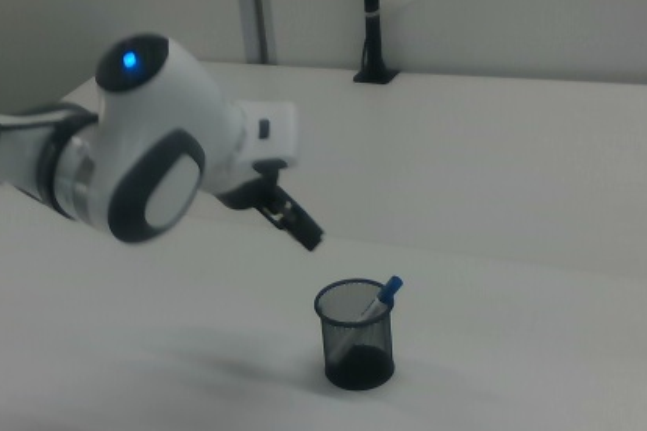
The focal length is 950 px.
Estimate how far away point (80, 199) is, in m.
0.830
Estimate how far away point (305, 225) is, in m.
0.990
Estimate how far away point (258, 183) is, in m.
0.950
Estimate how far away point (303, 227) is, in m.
0.990
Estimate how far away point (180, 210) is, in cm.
84.5
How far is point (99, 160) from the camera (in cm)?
81.6
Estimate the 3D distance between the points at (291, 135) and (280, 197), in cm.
10.6
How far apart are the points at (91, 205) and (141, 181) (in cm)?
5.1
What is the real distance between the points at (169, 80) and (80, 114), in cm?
12.2
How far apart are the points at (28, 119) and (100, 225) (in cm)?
12.4
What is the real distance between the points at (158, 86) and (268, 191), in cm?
21.3
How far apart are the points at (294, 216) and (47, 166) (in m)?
0.262
